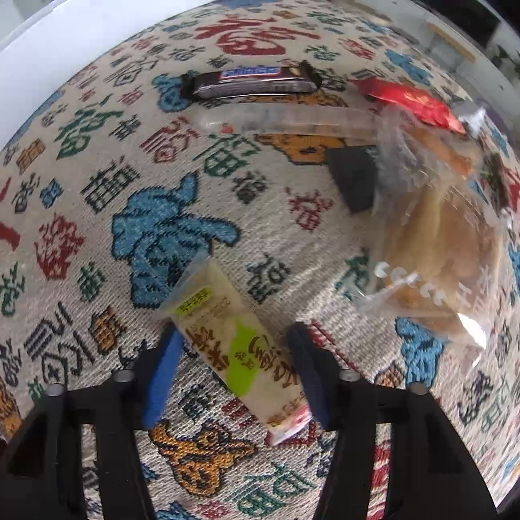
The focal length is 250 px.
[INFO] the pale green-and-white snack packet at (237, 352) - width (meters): 0.03
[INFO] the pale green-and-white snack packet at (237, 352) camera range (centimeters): 11
